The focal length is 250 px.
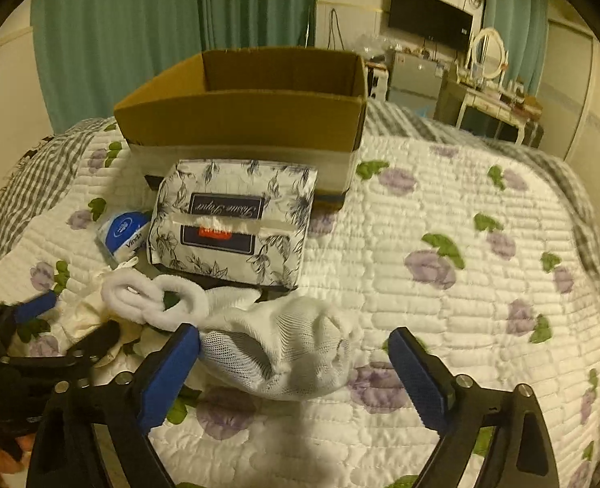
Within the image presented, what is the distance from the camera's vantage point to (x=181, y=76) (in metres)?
0.232

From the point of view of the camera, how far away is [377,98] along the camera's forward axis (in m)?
1.460

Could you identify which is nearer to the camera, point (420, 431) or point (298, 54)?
point (420, 431)

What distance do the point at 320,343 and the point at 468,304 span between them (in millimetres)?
153

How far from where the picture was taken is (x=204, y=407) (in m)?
0.135

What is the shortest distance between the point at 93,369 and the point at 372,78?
183.8 centimetres

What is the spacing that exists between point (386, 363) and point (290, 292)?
0.287 feet

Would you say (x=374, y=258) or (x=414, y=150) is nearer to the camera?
(x=374, y=258)

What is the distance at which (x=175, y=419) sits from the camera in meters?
0.125

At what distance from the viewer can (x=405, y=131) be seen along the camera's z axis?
0.323 meters

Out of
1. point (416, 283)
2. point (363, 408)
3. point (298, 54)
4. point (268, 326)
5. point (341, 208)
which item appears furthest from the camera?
point (298, 54)

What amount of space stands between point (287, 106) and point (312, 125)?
0.022m

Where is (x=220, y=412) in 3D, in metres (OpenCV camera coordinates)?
(-0.053, 0.112, 0.133)

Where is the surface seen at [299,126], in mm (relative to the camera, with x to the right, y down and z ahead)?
(0, -81, 159)

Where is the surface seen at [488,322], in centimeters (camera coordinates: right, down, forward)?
(16.4, 6.5, 16.2)

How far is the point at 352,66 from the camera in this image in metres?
0.253

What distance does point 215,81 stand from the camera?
28.8cm

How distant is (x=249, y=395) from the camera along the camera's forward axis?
5.62 inches

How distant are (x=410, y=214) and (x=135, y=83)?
1.438 m

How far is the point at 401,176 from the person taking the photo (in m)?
0.264

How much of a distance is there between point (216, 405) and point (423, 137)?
0.424m

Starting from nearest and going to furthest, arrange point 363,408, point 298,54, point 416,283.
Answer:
point 363,408 < point 416,283 < point 298,54

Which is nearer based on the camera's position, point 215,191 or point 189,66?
point 215,191
